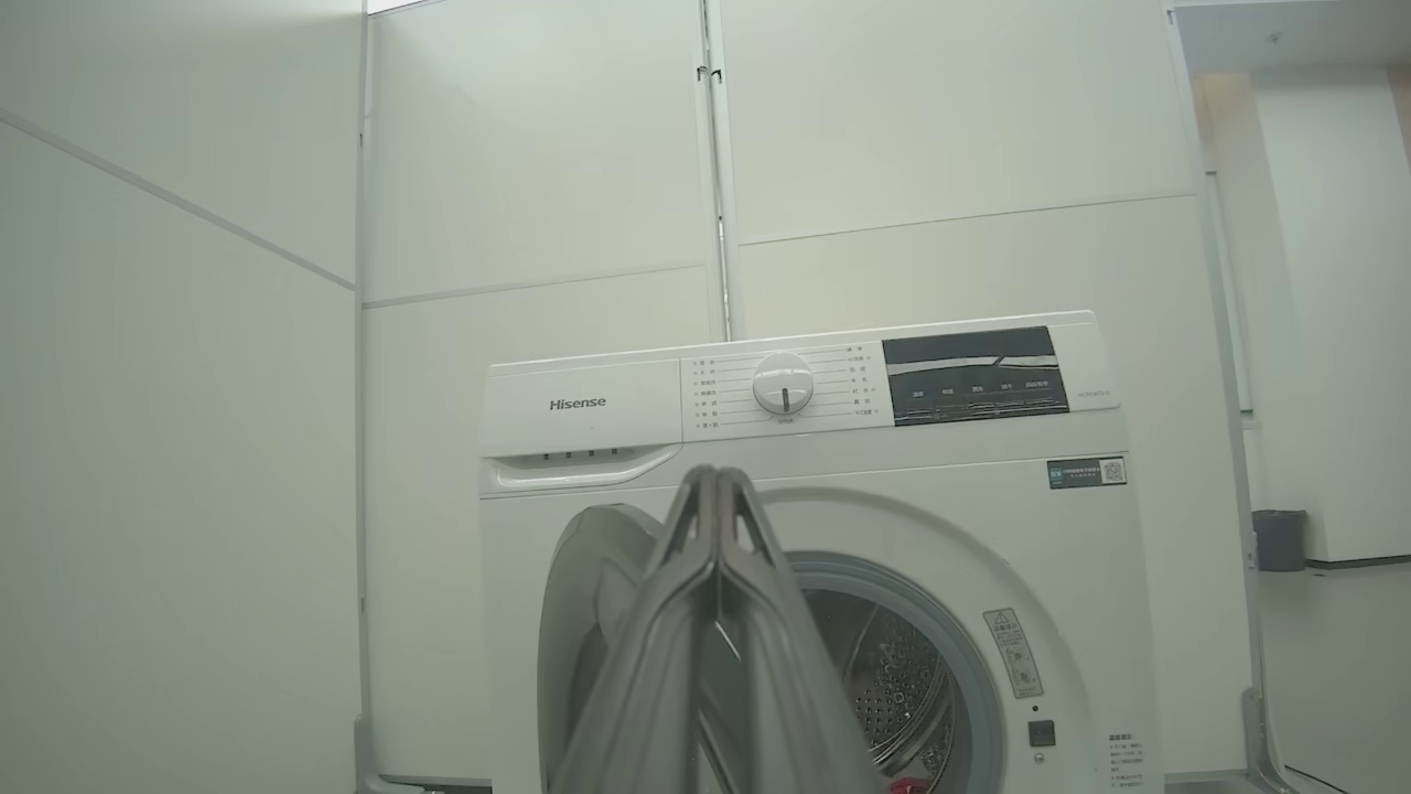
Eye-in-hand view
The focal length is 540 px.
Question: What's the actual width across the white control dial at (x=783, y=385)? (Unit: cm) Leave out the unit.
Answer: 4.3

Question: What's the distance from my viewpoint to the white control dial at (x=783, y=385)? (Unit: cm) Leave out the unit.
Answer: 38.0

